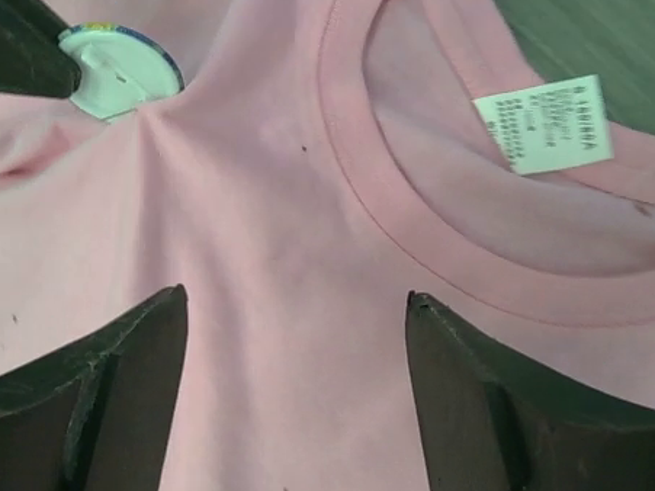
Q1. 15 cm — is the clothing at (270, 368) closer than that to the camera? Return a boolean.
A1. false

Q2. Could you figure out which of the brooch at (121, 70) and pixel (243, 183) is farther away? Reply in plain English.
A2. Between the brooch at (121, 70) and pixel (243, 183), the greater distance from the camera belongs to pixel (243, 183).

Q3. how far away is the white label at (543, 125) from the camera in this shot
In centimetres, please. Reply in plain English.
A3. The camera is separated from the white label at (543, 125) by 20.2 cm.

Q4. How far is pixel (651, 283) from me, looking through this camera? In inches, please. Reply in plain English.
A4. The camera is separated from pixel (651, 283) by 7.5 in.

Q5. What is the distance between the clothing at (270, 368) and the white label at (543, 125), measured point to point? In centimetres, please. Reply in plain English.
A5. Measured in 3D, the distance from the clothing at (270, 368) to the white label at (543, 125) is 13.5 cm.

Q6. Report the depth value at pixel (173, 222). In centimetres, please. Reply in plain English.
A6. The distance between the lens and pixel (173, 222) is 22.7 cm.

